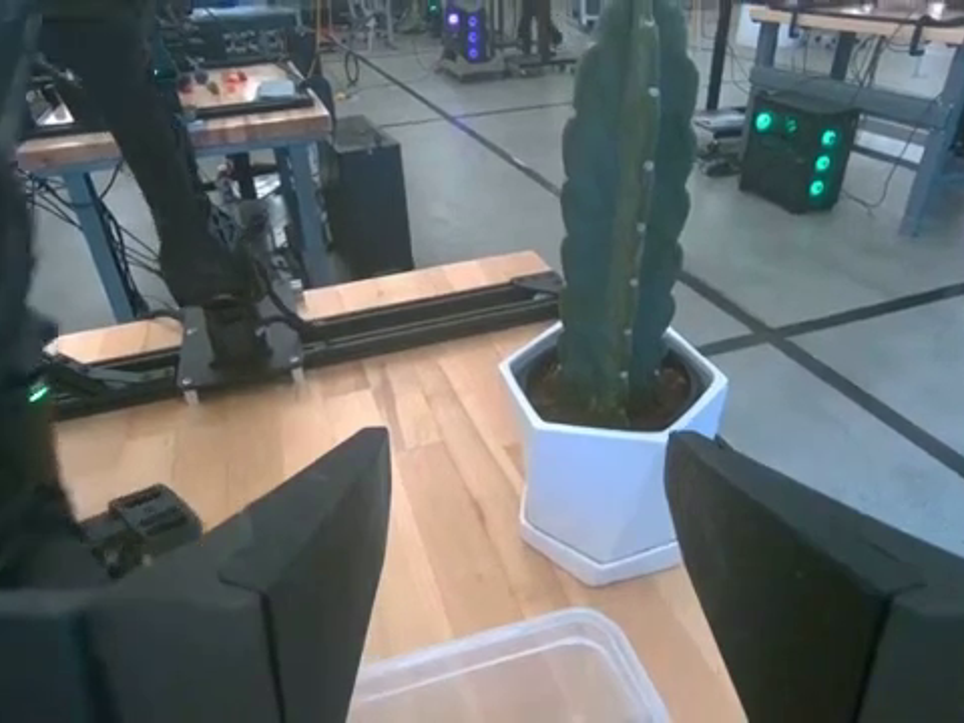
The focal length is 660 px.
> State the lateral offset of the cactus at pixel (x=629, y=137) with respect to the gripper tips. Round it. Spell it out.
seven centimetres right
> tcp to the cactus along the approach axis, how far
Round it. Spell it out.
twenty-four centimetres
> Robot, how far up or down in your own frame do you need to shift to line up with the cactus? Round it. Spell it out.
four centimetres up
